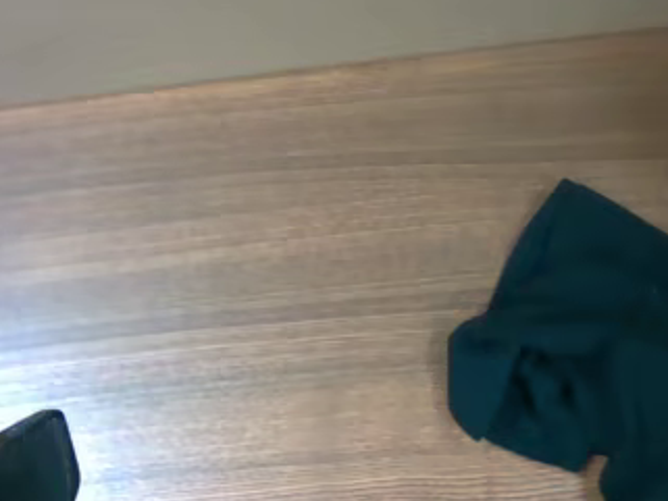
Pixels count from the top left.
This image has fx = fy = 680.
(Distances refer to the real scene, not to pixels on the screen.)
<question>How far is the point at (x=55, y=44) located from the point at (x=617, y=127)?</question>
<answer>Roughly 46.3 cm.</answer>
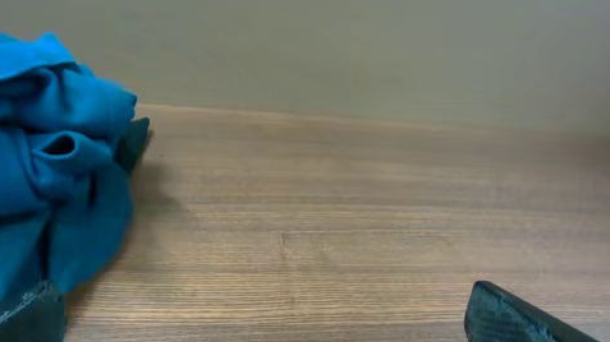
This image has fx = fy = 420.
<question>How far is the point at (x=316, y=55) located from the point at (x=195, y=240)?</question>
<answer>Roughly 34.4 cm.</answer>
